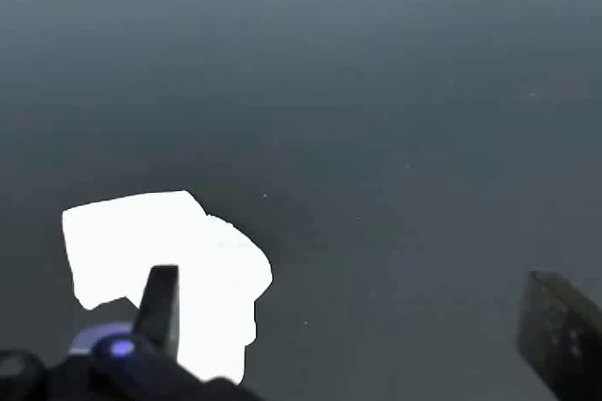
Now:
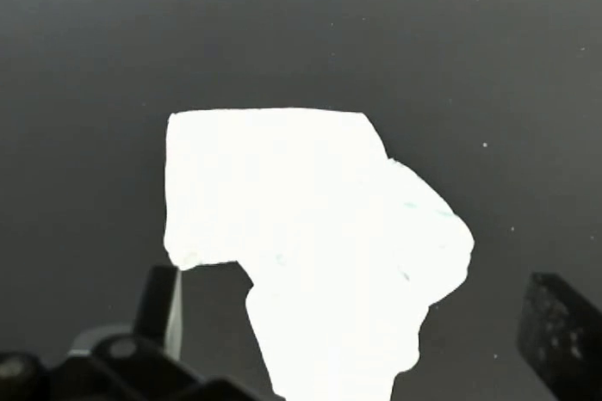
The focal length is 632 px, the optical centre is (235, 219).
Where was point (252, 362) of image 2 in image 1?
hidden
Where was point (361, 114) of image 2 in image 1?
[184, 191]
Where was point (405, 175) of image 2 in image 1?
[219, 224]
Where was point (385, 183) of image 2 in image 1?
[208, 233]
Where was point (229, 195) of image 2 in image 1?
[111, 256]
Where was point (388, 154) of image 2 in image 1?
[206, 212]
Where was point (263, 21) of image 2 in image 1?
[112, 145]
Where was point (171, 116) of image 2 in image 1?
[64, 212]
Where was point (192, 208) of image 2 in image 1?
[89, 268]
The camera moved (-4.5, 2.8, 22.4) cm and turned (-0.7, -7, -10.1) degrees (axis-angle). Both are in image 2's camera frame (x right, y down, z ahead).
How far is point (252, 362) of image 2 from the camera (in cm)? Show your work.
In image 1: hidden, so can't triangulate
Depth ≈ 46.1 cm
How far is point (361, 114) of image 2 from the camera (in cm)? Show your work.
In image 1: (184, 191)
Lens distortion: small
Without the rotation = (184, 191) rotated by (0.7, 7, 10.1) degrees = (267, 182)
Disparity in x = 267 - 361 = -94 px
Pixels from centre = 267 - 235 = 32 px
Depth = (focal length × move right - pixels from centre × move ahead) / disparity = (632 × (-4.5) - 32 × 22.4) / (-94) = (-2844 - 716.8) / (-94) = -3560.8 / (-94) = 37.9 cm
